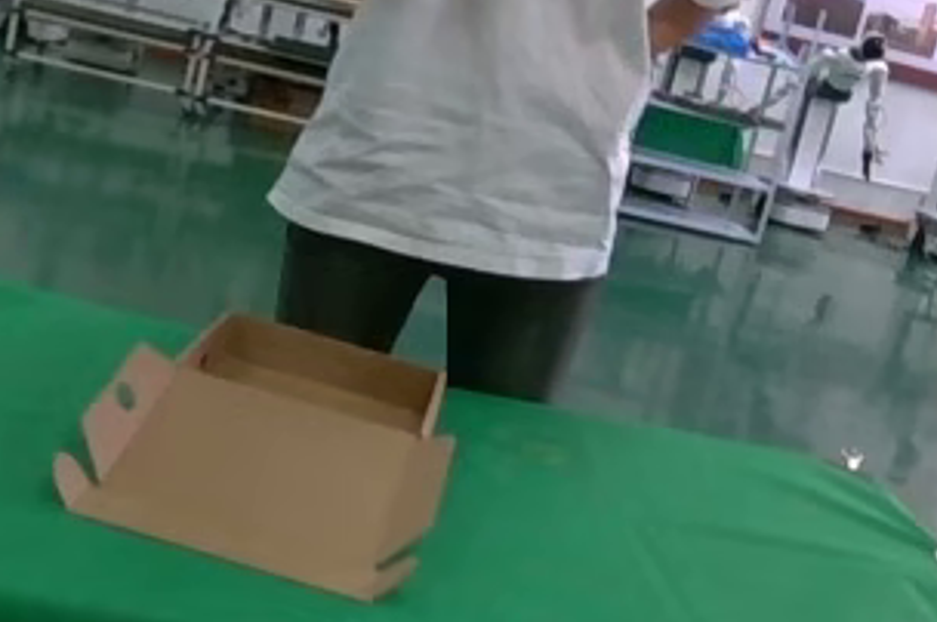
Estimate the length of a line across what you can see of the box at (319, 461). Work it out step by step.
True span ≈ 29.5 cm
Edge pixels: (102, 395), (438, 498)
Apparent span = √((438 − 102)² + (498 − 395)²) = 351 px
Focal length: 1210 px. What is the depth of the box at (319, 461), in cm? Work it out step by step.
Distance = focal length × true span / apparent span = 1210 × 29.5 / 351 = 101.7 cm
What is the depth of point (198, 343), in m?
1.197
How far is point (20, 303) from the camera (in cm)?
131.2
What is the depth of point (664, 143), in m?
7.212
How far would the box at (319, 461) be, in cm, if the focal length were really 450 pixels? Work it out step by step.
Distance = focal length × true span / apparent span = 450 × 29.5 / 351 = 37.8 cm
